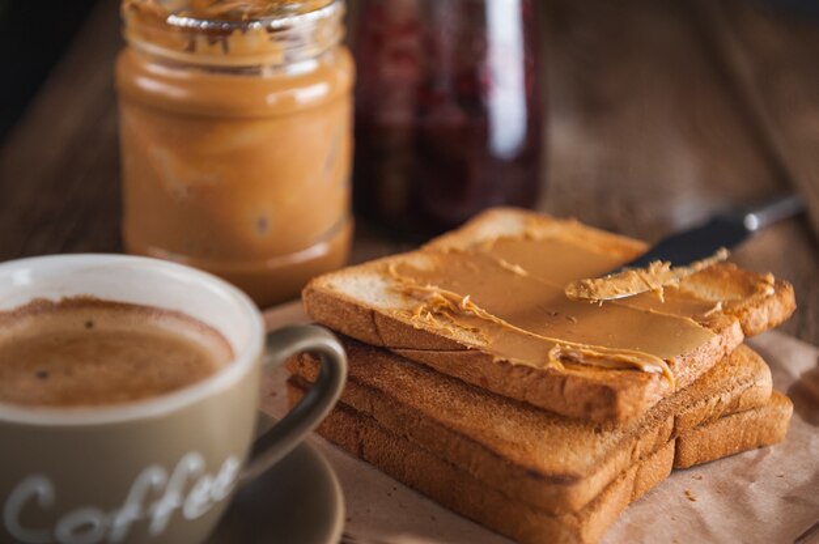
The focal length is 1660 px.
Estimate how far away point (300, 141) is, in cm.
55.1
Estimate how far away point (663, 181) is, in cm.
71.3
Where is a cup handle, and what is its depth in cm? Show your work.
Position in the image: (309, 402)
Edges: (242, 484), (325, 328)
Apparent size = √((325 - 242)² + (484 - 328)²) = 177 px
True size ≈ 4.5 cm
Distance from the camera = focal length · true size / apparent size = 1660 · 4.5 / 177 = 42.2 cm
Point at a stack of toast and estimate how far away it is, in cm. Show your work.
Position in the image: (543, 373)
Edges: (292, 361), (790, 404)
Apparent size = √((790 - 292)² + (404 - 361)²) = 500 px
True size ≈ 14.2 cm
Distance from the camera = focal length · true size / apparent size = 1660 · 14.2 / 500 = 47.1 cm
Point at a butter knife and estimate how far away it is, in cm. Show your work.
Position in the image: (686, 251)
Edges: (573, 298), (801, 199)
Apparent size = √((801 - 573)² + (298 - 199)²) = 249 px
True size ≈ 8.1 cm
Distance from the camera = focal length · true size / apparent size = 1660 · 8.1 / 249 = 54.0 cm
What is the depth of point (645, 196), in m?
0.70
